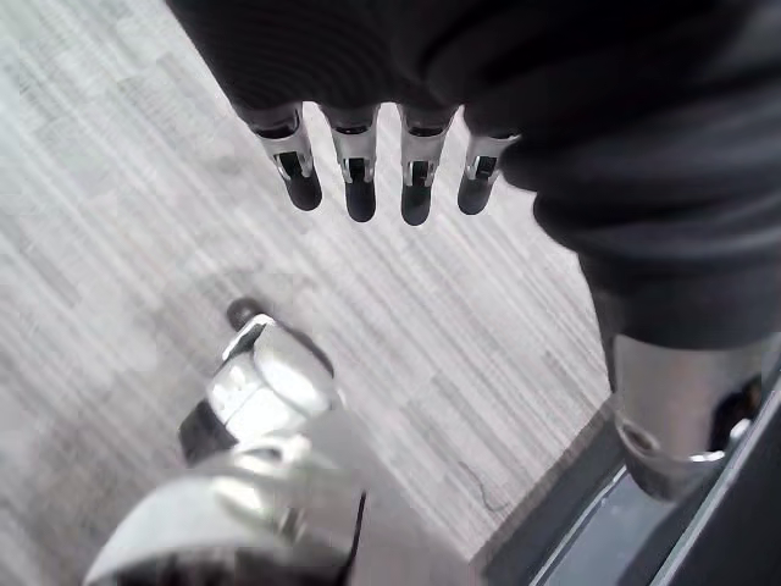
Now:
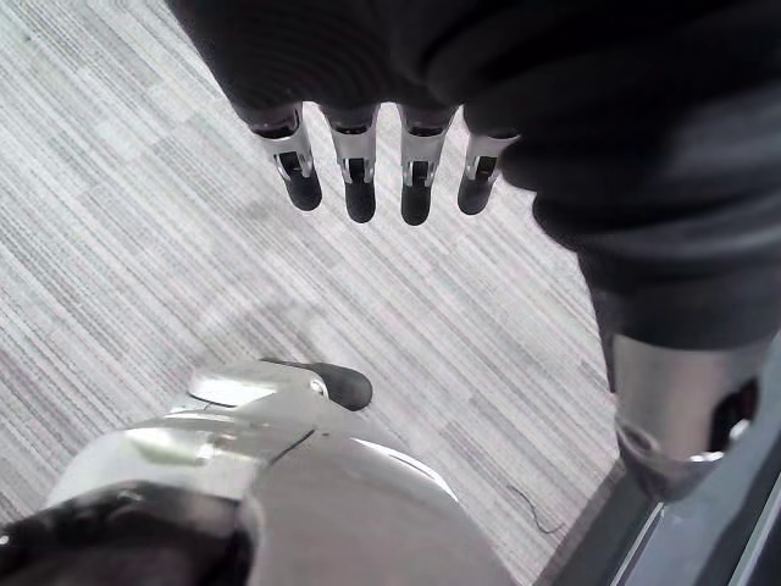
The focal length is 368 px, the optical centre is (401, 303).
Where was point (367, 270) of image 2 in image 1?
[341, 240]
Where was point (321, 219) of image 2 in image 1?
hidden
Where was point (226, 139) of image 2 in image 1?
[200, 84]
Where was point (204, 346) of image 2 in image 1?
[163, 301]
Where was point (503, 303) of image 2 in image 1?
[475, 286]
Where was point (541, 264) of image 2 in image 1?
[517, 251]
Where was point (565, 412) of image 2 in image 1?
[524, 398]
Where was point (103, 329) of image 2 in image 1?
[54, 274]
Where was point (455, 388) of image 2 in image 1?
[419, 367]
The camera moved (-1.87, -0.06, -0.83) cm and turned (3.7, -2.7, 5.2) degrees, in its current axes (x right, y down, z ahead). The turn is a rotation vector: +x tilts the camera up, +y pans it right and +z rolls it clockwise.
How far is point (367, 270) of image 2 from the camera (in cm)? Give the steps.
Match in image 1: (341, 240)
Lens distortion: small
Without the rotation = (341, 240) rotated by (-3.7, 2.7, -5.2) degrees = (355, 269)
Disparity in x = 355 - 367 = -12 px
Pixels from centre = 355 - 401 = -46 px
Depth = (focal length * move right - pixels from centre * move ahead) / disparity = (368 * (-1.87) - (-46) * (-0.83)) / (-12) = (-688.16 - 38.18) / (-12) = -726.34 / (-12) = 60.5 cm
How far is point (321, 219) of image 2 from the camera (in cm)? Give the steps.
Match in image 1: hidden, so can't triangulate
Estimated depth ~ 60.5 cm
